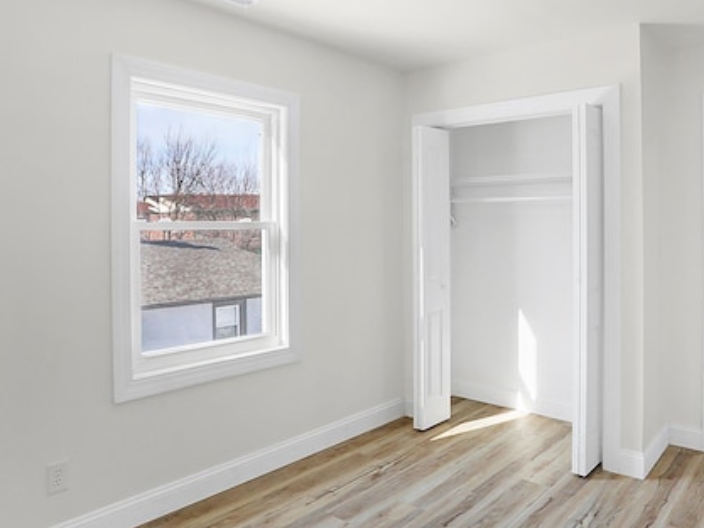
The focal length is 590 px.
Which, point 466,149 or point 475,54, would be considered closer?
point 475,54

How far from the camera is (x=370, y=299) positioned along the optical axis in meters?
4.05

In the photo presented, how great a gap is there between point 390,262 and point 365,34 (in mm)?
1564

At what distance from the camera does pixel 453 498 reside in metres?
3.05

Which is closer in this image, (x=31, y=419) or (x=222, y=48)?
(x=31, y=419)

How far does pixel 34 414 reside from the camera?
2.53 meters

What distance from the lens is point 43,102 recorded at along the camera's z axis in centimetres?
252

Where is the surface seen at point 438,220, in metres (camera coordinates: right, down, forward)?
(0.60, -0.31, 4.03)

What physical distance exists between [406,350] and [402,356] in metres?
0.06

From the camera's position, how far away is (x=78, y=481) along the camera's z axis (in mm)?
2671

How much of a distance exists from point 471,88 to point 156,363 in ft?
8.40

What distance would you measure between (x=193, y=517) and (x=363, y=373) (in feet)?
4.77

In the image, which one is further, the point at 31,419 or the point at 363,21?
the point at 363,21

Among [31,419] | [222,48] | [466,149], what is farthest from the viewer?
[466,149]

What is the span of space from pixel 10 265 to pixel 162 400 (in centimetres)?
94

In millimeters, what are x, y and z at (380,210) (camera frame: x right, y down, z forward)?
(207, -381, 4079)

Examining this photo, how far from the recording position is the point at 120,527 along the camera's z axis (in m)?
2.80

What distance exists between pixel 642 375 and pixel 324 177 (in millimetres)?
2195

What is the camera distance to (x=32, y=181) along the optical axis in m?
2.50

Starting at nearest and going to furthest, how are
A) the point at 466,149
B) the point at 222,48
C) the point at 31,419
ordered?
the point at 31,419
the point at 222,48
the point at 466,149

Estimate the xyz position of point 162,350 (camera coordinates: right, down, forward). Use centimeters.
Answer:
(-95, 43, 307)

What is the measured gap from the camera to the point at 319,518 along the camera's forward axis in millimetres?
2891

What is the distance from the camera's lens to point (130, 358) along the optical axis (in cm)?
282
